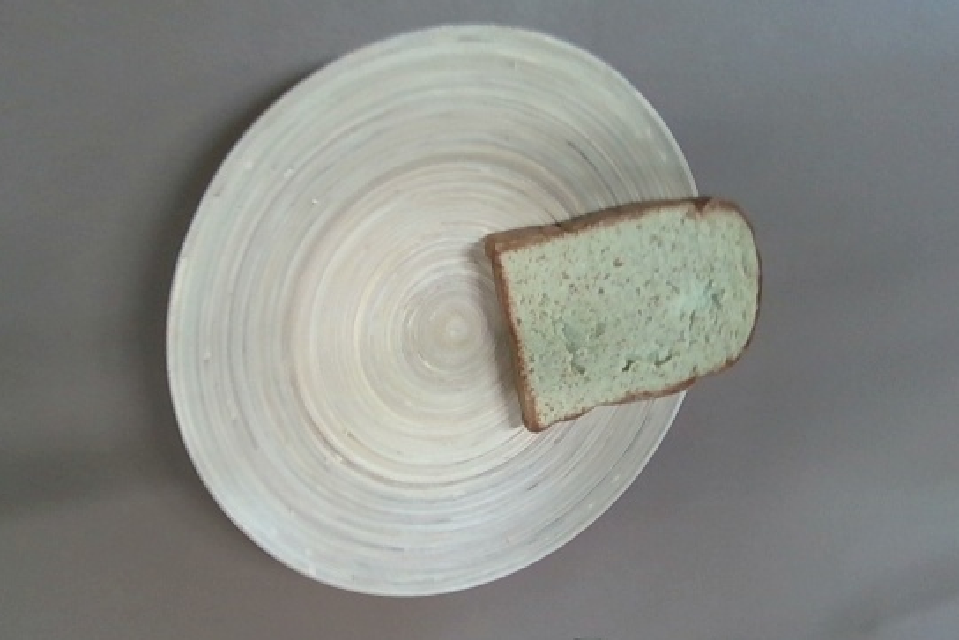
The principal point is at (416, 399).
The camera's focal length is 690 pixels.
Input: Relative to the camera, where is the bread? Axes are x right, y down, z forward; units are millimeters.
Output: 117, -53, 375
